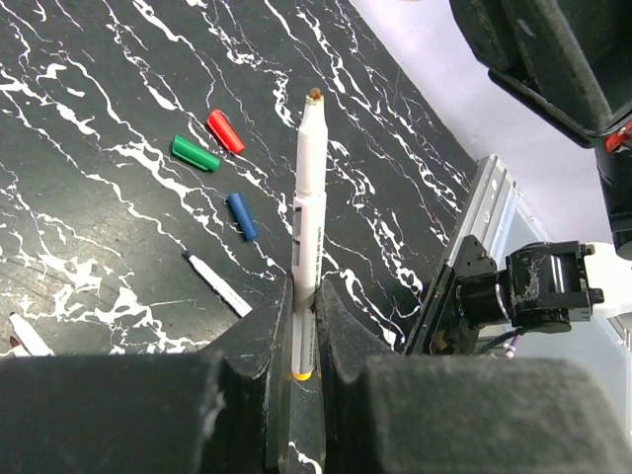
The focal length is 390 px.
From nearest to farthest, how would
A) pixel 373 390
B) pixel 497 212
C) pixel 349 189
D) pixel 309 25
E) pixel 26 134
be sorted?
pixel 373 390 < pixel 26 134 < pixel 349 189 < pixel 309 25 < pixel 497 212

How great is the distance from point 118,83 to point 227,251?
16.1cm

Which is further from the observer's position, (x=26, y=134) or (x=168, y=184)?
(x=168, y=184)

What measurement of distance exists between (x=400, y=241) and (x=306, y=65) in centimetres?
23.0

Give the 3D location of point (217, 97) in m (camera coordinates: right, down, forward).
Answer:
(-0.085, -0.133, 0.360)

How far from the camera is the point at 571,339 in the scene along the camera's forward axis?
2.106 ft

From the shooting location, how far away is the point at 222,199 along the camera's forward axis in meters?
0.335

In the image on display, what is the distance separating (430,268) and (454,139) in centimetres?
23.7

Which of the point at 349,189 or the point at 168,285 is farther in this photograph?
the point at 349,189

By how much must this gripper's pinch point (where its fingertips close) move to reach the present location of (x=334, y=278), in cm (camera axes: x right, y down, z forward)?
(2.7, 2.0, 23.2)

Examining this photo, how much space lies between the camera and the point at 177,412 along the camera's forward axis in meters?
0.031

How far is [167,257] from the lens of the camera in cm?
29.4

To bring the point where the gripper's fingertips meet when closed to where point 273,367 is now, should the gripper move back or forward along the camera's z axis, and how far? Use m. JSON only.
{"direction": "back", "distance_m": 0.079}

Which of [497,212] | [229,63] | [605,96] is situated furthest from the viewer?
[497,212]

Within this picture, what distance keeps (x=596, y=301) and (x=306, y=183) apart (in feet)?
1.192

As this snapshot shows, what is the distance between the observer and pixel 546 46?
88mm

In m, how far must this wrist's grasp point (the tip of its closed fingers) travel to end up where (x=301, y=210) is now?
0.043

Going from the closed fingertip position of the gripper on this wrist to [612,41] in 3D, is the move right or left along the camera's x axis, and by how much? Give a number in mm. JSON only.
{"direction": "right", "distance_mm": 80}

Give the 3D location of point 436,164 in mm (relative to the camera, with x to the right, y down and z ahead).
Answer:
(180, -106, 545)

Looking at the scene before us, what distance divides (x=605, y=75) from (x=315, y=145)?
0.077 m

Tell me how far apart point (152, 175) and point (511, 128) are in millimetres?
535

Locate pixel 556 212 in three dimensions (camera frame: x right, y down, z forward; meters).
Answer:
(0.424, -0.046, 0.658)

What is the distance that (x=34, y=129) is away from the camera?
10.42 inches

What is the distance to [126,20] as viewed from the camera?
32.8 centimetres

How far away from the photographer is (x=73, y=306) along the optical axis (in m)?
0.250

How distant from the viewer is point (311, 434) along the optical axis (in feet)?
1.056

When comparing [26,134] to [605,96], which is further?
[26,134]
